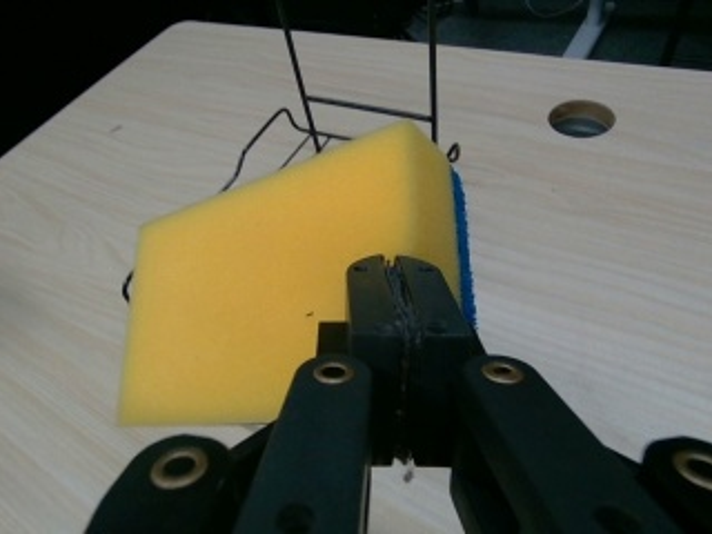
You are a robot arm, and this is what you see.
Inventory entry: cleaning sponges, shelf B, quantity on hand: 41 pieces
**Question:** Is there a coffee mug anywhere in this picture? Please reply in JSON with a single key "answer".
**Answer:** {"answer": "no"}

**Question:** What is the distance between point column 628, row 256 and the sponge at column 288, row 279, measured point to point? (Unit: inches) Roughly is fine. Tell me briefly.
**Answer:** They're about 10 inches apart.

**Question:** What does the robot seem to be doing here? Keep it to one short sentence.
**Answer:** The gripper seems to be reaching for or handling a sponge by a wire rack.

**Question:** I'm trying to figure out how much farther back point column 552, row 183 is than the sponge at column 288, row 279. Any idea? (Unit: inches) Roughly is fine. Tell me briefly.
**Answer:** 8 inches farther.

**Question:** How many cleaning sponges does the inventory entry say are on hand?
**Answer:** 41 pieces

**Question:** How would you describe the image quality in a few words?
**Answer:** Slightly soft and grainy

**Question:** What's the camera depth reading for point column 628, row 256? (Unit: inches) Roughly is fine. Tell me briefly.
**Answer:** Its depth is about 12 inches.

